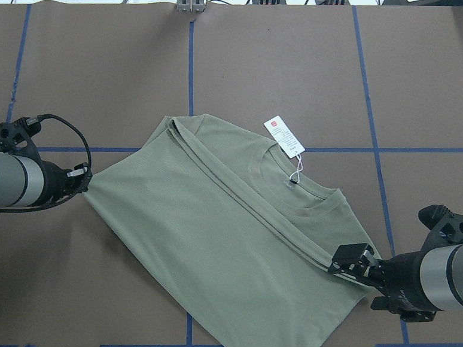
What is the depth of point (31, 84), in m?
0.949
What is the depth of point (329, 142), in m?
0.907
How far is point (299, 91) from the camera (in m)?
0.952
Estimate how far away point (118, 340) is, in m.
0.761
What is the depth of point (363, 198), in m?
0.861
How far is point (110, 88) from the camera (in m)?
0.948
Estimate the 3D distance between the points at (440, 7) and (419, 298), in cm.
87.2
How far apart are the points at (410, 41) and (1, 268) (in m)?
1.043
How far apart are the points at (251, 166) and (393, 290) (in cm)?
42.0
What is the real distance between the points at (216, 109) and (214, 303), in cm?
42.6
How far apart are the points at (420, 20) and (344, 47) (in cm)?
21.3
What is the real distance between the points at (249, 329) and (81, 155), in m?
0.495
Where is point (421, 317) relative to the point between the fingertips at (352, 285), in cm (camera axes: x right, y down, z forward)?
6.6, 2.7, -8.2
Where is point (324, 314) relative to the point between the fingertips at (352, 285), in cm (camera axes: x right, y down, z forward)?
-1.8, 7.1, 9.2
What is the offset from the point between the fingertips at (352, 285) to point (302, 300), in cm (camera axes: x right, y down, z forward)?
-5.5, 4.9, 10.4
